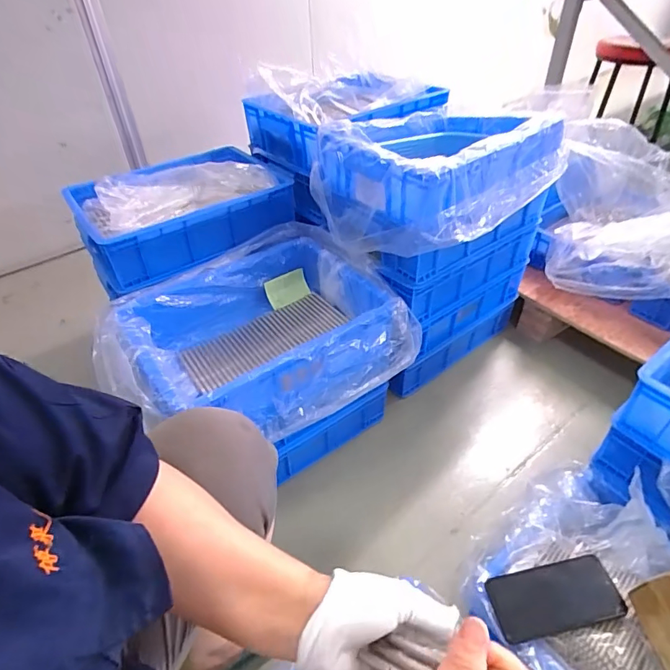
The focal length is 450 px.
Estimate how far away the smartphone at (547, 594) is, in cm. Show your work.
Opposite edges: (493, 613), (615, 584)
Actual span across the view ≈ 16.7 cm
Span in pixels = √((615 − 493)² + (613 − 584)²) = 125 px
Depth = focal length × actual span / span in pixels = 450 × 16.7 / 125 = 60.1 cm
